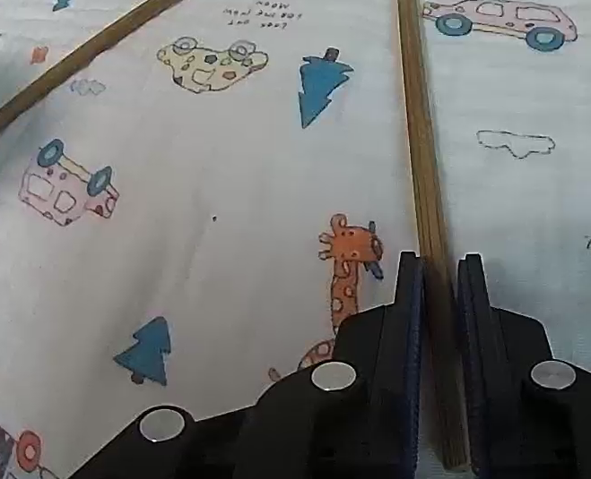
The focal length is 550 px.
Q: Estimate depth: the surface at 21,195.
A: Approx. 18.5 centimeters
Q: Between the surface at 4,426 and the surface at 339,354, what's closest to the camera?
A: The surface at 339,354
Q: Estimate the camera's range to the surface at 579,346.
A: Approx. 11.1 centimeters
Q: which one is more distant the surface at 317,304 or the surface at 348,93
A: The surface at 348,93
Q: Is the surface at 434,120 less than 26 centimeters from the camera?
A: Yes
